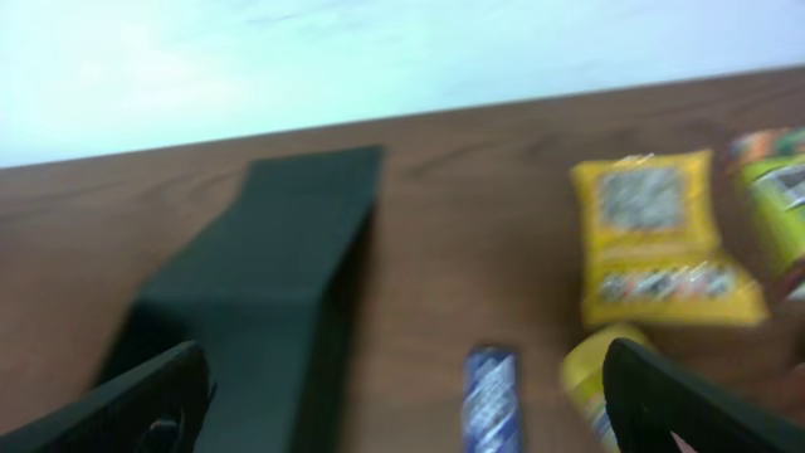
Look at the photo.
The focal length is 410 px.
Could you check if the small blue packet is to the left or right of the yellow candy bag seen at (660, 274) in this image?
left

Considering only down and up in the image, which one brings the gripper closer to the small blue packet?
down

which way does the yellow candy bag seen at (660, 274) move in the image to get to the small blue packet, up or down?
down

